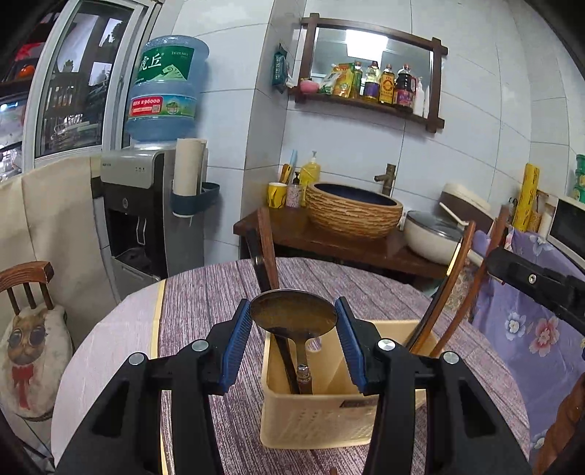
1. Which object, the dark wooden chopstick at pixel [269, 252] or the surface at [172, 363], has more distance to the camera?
dark wooden chopstick at pixel [269, 252]
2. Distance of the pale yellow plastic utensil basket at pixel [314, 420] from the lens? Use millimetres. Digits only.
121
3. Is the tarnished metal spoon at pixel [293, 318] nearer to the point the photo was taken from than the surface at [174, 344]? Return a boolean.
true
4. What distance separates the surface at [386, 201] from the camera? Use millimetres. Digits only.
864
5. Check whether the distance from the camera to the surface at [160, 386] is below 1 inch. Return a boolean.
false
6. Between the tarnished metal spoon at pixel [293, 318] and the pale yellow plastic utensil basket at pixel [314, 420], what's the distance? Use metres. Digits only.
0.085
